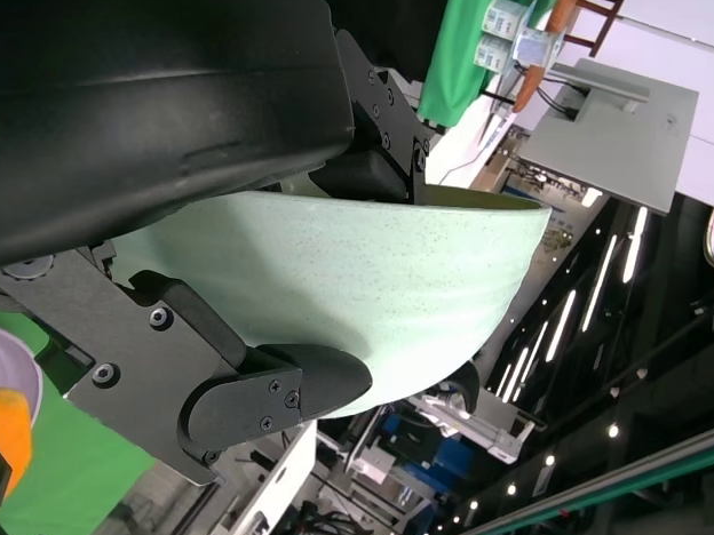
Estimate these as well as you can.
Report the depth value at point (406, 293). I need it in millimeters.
111
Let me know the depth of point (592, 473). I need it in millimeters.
5340
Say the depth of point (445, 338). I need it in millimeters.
129
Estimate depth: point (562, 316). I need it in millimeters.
6628
